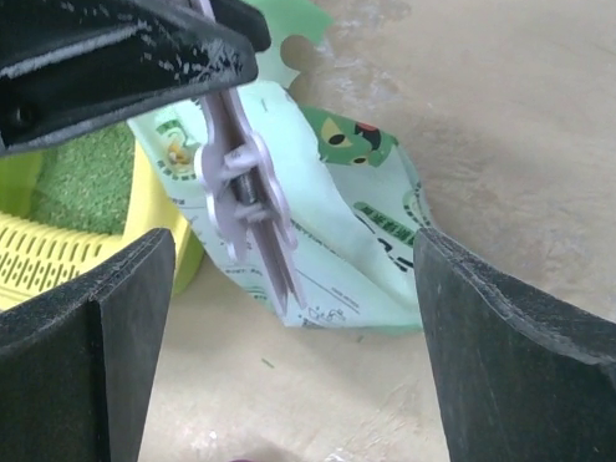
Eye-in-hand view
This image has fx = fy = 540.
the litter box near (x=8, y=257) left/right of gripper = left
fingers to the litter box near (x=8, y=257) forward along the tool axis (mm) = 157
